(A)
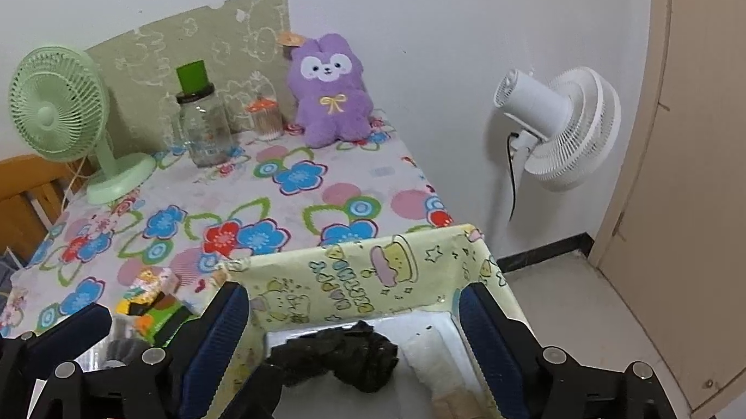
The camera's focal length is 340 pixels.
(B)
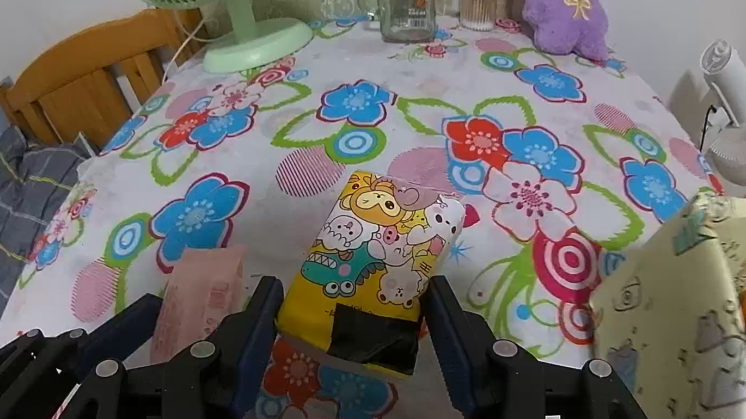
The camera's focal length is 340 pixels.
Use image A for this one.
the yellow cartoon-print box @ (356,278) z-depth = 246 millimetres.
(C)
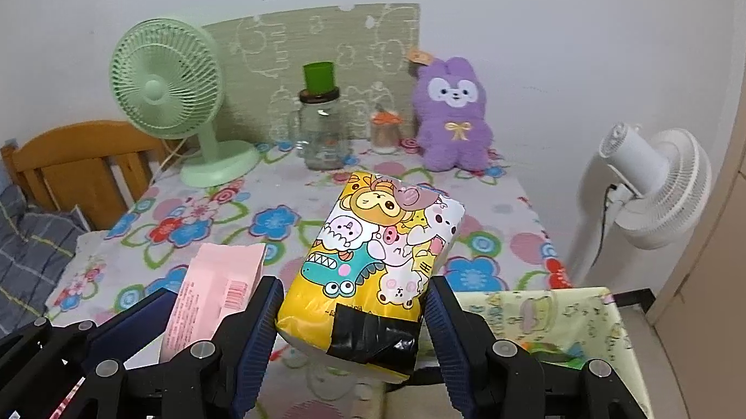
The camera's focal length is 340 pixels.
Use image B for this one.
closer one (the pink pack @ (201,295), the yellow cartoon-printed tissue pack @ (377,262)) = The yellow cartoon-printed tissue pack.
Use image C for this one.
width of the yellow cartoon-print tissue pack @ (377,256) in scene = 43 millimetres.
